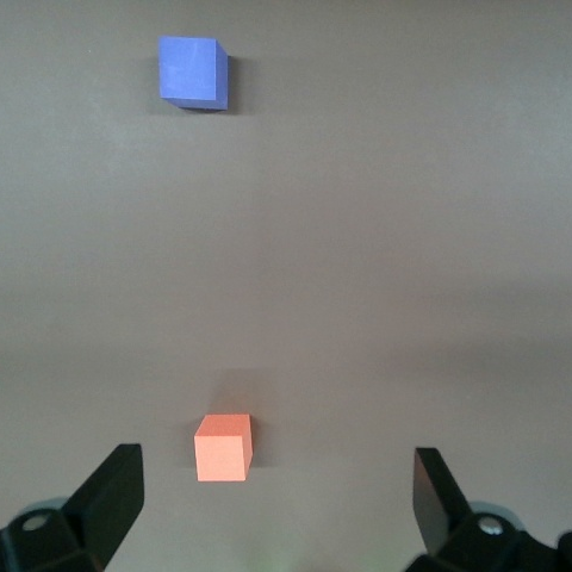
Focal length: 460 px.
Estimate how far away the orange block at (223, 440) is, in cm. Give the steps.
Actual size ≈ 8.2 cm
Opposite edges: (223, 415), (223, 480)
Size in pixels = 480 − 415 = 65 px
Depth = focal length × actual size ÷ size in pixels = 460 × 8.2 ÷ 65 = 58.0 cm
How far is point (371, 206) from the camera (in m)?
0.563
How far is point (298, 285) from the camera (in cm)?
58.5
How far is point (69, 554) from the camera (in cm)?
8.8
